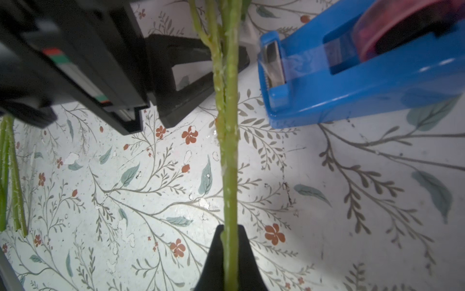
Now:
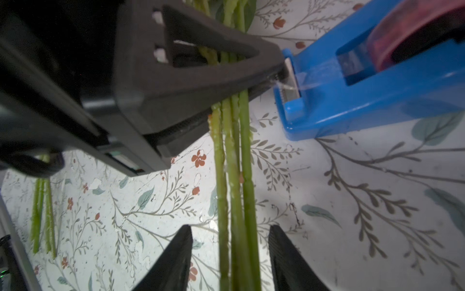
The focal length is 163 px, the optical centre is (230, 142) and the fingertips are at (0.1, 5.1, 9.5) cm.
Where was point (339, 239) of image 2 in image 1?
[328, 217]
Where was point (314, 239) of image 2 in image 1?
[304, 217]
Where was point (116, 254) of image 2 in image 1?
[97, 232]
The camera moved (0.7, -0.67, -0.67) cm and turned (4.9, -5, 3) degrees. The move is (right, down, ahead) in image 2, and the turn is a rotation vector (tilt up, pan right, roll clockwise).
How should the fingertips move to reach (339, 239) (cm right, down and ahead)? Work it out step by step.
Same point in image 1: (328, 217)
Lens distortion: small
Corrected for the turn = (328, 217) rotated by (-4.9, 5, -3) degrees = (358, 234)
Parallax in x = 358 - 339 = 19 px
Pixels from centre = 358 - 230 = 128 px
Depth = (focal length * move right - pixels from centre * move ahead) / parallax = (163 * 0.7 - 128 * (-0.67)) / 19 = (114.1 - (-85.76)) / 19 = 199.86 / 19 = 10.5 cm
Right of the camera ~ 7.0 cm
Down from the camera ~ 5.9 cm
From the fingertips = (right, down, depth) - fingertips = (7.0, 5.9, 10.5) - (0.1, 5.1, 9.5) = (6.9, 0.8, 1.0) cm
Is that point where the fingertips would close? no
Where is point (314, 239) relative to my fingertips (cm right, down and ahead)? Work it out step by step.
Same point in image 1: (304, 217)
Lens distortion: small
Corrected for the turn = (304, 217) rotated by (-4.9, 5, -3) degrees = (330, 234)
Parallax in x = 330 - 314 = 16 px
Pixels from centre = 330 - 230 = 100 px
Depth = (focal length * move right - pixels from centre * move ahead) / parallax = (163 * 0.7 - 100 * (-0.67)) / 16 = (114.1 - (-67)) / 16 = 181.1 / 16 = 11.3 cm
Right of the camera ~ 5.8 cm
Down from the camera ~ 6.3 cm
From the fingertips = (right, down, depth) - fingertips = (5.8, 6.3, 11.3) - (0.1, 5.1, 9.5) = (5.7, 1.2, 1.8) cm
Is that point where the fingertips would close? no
